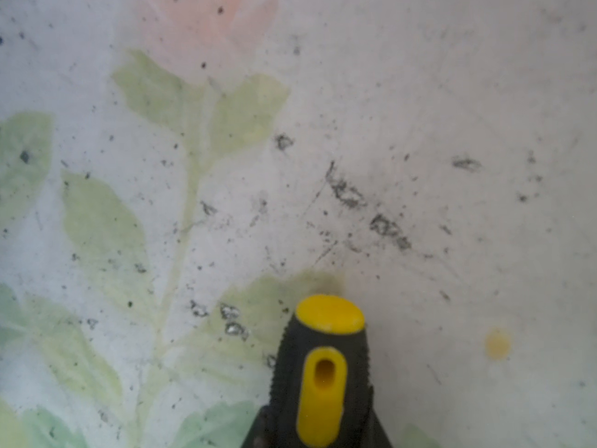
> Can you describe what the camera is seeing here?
The camera looks down on a pale surface printed with faded green leaves and part of a pinkish flower. The surface is marked with dark scuffs and specks. A black and yellow tool handle sticks up into view at the bottom.
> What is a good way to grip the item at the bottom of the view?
Close firmly on the ridged black sides so it doesn't twist or slip.
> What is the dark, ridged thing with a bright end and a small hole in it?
It looks like the handle of a hand tool, most likely a screwdriver.
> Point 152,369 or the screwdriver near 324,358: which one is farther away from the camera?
point 152,369
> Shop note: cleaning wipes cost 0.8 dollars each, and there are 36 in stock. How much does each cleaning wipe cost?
0.8 dollars
